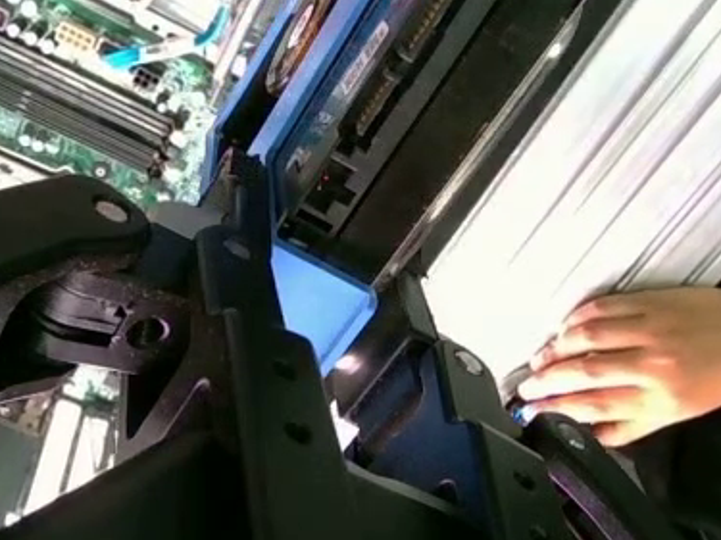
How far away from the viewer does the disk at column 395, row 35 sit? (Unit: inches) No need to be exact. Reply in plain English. Relative to the camera, the disk at column 395, row 35 sits at a depth of 5 inches.
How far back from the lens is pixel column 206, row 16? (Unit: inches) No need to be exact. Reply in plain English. The z-distance from the camera to pixel column 206, row 16 is 16 inches.
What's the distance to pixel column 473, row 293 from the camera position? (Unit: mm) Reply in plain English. In this image, the depth of pixel column 473, row 293 is roughly 524 millimetres.
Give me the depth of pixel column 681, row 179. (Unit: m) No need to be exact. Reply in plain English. Pixel column 681, row 179 lies at roughly 0.50 metres from the camera.
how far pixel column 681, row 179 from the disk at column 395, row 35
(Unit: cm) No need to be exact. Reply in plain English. The disk at column 395, row 35 lies at a distance from pixel column 681, row 179 of about 42 centimetres.
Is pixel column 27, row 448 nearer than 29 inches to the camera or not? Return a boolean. True
